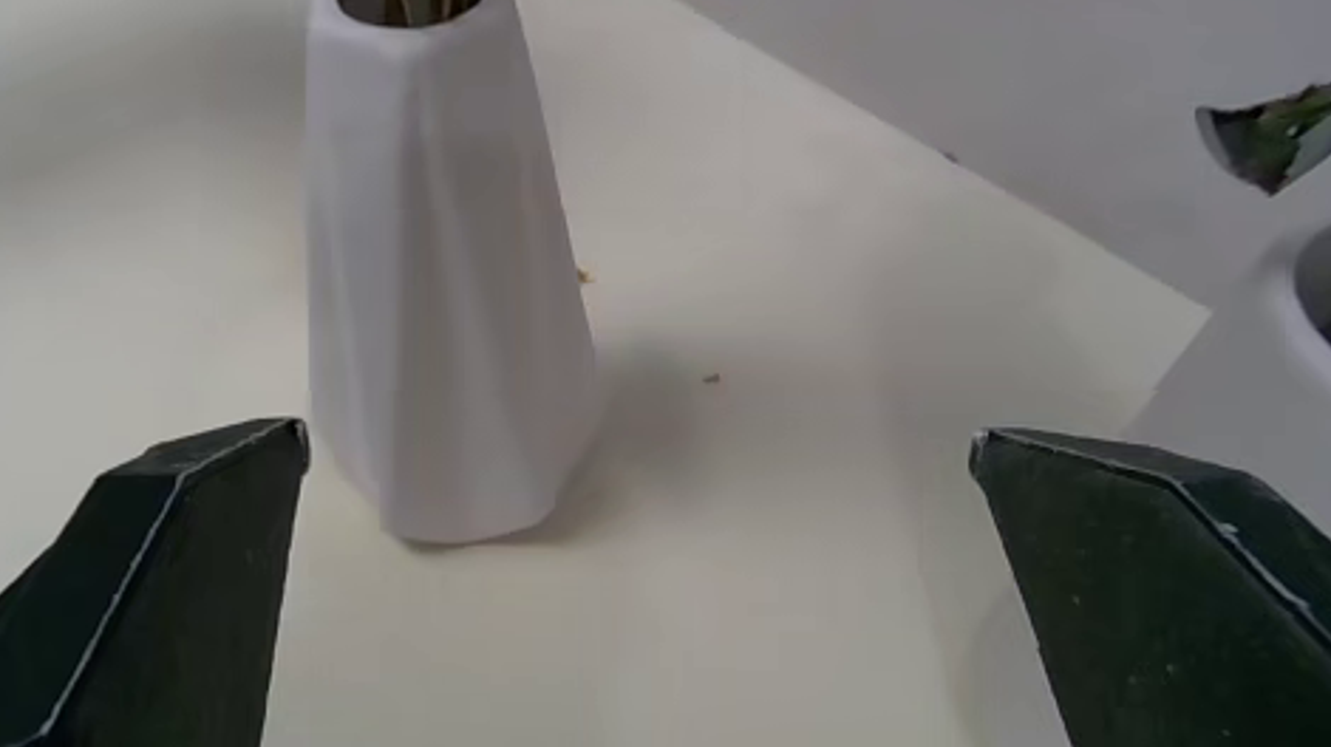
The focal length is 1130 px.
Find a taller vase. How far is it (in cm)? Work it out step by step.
Pixel: (451, 343)
Edge pixels: (309, 257), (570, 250)
Size in the image = sqrt((570 - 309)^2 + (257 - 250)^2) = 261 px
Physical size: about 5.9 cm
Distance = focal length * physical size / size in the image = 1130 * 5.9 / 261 = 25.5 cm
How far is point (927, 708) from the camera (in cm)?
27.1
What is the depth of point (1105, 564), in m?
0.083
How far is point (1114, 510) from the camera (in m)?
0.082
